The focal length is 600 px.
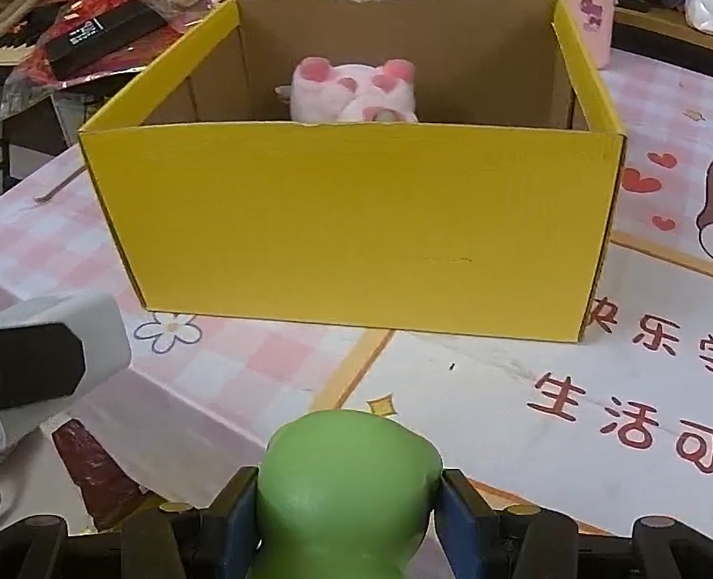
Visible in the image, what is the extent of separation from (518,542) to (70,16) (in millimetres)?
914

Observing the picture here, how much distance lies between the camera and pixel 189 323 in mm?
330

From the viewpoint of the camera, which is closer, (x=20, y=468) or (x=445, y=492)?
(x=445, y=492)

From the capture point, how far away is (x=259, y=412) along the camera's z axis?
0.925 feet

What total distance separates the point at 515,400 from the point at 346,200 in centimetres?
12.0

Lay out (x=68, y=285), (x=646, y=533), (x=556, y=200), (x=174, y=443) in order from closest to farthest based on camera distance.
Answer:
(x=646, y=533), (x=556, y=200), (x=174, y=443), (x=68, y=285)

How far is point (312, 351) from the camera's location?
0.309 meters

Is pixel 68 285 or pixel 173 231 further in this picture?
pixel 68 285

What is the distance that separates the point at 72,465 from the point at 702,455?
1.001m

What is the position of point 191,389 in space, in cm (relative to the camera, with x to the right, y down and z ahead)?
(-8.2, 4.9, 29.5)

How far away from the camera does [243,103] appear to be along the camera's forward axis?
0.446 meters

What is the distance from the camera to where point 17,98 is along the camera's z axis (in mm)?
680

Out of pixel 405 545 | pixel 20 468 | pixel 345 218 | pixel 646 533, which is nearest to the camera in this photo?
pixel 646 533

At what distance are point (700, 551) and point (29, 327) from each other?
137 millimetres

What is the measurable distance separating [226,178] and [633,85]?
45.6cm

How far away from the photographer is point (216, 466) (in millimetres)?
300

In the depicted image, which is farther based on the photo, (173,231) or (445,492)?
(173,231)

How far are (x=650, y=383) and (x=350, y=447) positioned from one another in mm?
212

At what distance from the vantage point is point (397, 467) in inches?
4.84

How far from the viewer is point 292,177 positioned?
0.852 ft

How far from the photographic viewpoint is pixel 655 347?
29.4 cm

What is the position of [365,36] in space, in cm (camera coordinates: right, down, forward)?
(0.7, -18.3, 41.8)

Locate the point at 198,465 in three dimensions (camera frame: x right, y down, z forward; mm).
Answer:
(-86, 94, 314)
